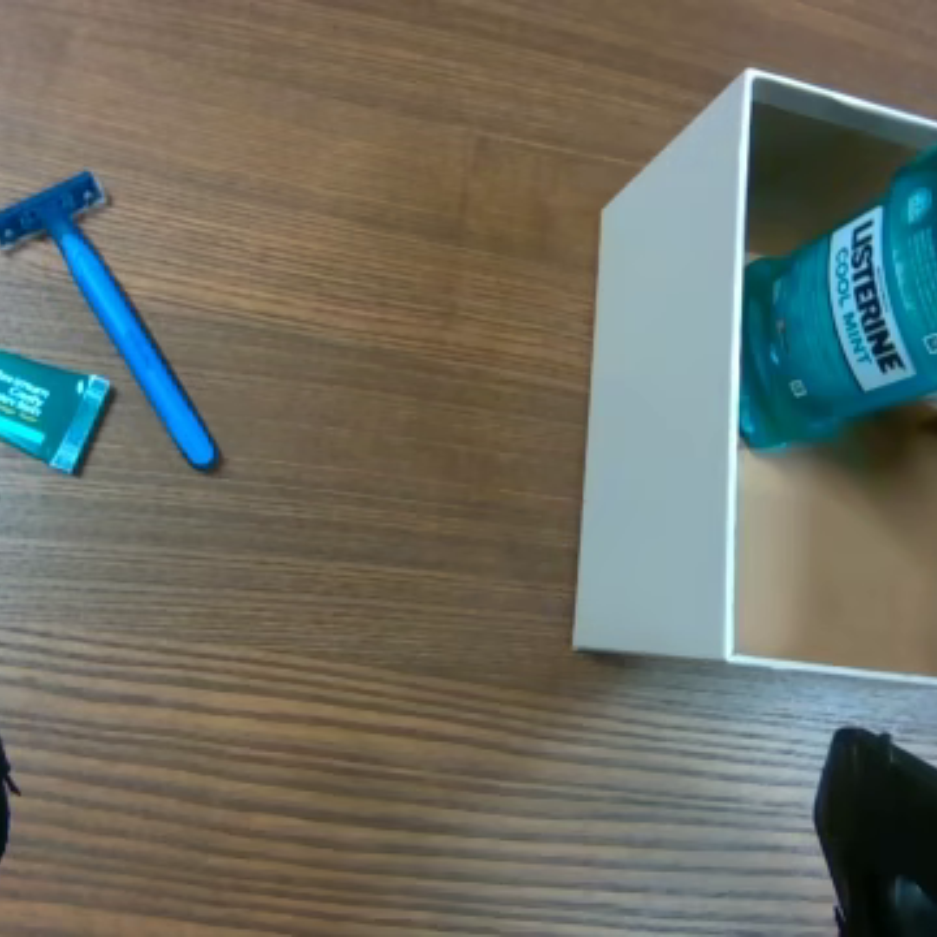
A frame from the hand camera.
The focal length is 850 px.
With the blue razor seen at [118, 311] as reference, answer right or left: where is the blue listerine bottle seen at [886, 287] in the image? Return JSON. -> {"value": "right"}
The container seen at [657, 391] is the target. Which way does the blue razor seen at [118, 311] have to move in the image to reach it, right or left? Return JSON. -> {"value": "right"}
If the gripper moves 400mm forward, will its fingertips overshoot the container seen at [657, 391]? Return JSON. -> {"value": true}
